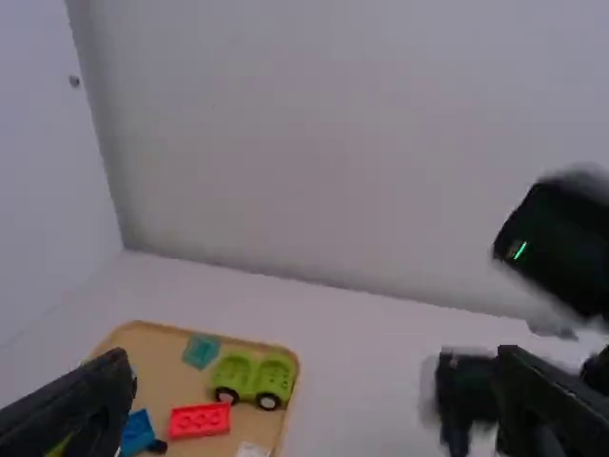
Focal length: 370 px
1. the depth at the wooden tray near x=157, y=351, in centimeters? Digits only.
49.2
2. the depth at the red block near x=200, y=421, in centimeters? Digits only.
40.0
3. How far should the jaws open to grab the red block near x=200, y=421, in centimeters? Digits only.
3.4
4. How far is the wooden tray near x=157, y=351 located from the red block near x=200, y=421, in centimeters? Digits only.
13.4
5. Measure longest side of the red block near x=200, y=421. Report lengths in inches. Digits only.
2.5
